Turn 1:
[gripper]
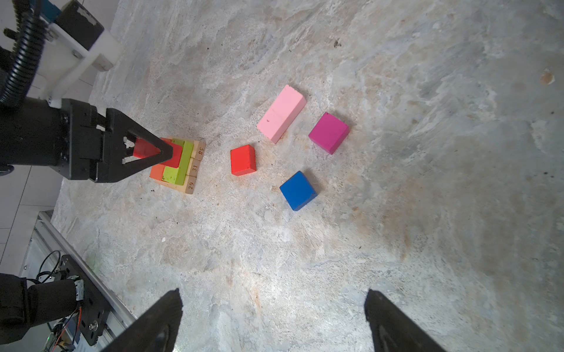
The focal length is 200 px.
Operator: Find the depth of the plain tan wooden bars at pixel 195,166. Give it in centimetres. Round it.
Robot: ~29 cm
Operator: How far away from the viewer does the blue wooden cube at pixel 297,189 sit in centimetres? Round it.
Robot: ~21 cm
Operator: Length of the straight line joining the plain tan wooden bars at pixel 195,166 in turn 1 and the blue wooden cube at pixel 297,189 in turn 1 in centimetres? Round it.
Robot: ~17 cm
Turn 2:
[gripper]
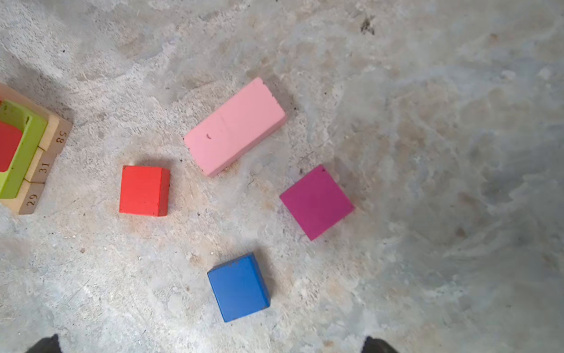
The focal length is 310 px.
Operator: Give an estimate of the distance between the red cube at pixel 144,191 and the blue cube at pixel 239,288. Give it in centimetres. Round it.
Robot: ~8 cm
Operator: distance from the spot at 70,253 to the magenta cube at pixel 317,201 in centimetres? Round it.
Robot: ~18 cm
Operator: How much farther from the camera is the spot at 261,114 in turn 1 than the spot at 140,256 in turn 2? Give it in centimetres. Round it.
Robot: 7 cm
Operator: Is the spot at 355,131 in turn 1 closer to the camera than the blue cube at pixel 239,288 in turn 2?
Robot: No
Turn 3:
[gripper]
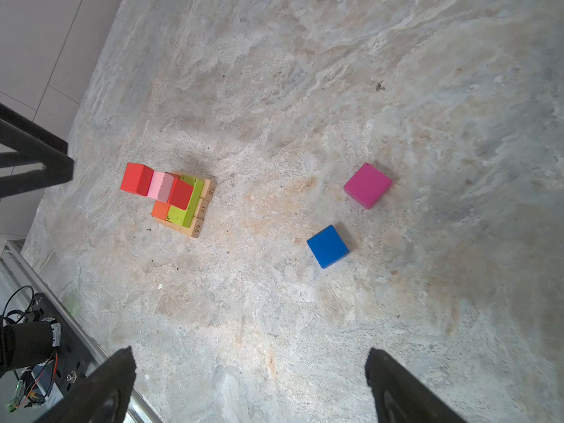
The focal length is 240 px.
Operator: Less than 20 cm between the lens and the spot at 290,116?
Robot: No
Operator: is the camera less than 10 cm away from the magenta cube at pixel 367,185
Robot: No
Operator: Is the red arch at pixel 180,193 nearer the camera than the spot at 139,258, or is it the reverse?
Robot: The red arch at pixel 180,193
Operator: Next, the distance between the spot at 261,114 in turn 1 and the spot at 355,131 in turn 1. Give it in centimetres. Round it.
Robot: ~12 cm
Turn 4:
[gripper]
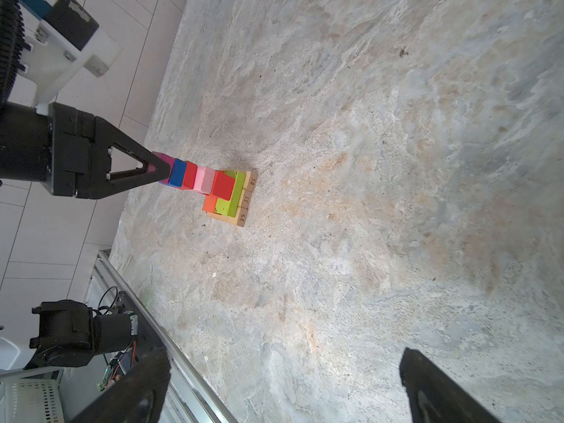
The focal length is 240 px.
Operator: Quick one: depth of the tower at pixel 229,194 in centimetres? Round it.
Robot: ~32 cm
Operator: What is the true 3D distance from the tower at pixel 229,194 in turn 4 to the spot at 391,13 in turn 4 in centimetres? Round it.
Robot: ~27 cm
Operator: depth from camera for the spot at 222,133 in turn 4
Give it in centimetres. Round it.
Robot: ~42 cm
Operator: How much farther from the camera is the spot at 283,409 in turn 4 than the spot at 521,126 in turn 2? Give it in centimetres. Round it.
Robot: 4 cm
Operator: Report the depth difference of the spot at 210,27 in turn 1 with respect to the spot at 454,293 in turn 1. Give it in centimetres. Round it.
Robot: ~17 cm
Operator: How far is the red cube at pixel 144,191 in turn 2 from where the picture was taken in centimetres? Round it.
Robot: ~18 cm
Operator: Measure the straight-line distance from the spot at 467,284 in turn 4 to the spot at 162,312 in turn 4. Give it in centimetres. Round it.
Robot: ~45 cm
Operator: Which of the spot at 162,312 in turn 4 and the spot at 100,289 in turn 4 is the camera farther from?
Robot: The spot at 100,289 in turn 4
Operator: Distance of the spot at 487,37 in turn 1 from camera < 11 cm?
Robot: No
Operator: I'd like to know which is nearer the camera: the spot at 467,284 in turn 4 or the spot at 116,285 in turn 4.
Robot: The spot at 467,284 in turn 4
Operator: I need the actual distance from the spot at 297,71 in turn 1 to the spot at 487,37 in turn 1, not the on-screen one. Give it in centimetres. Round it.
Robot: ~17 cm
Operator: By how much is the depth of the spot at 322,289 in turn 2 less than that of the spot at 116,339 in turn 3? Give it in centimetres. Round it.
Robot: 12 cm
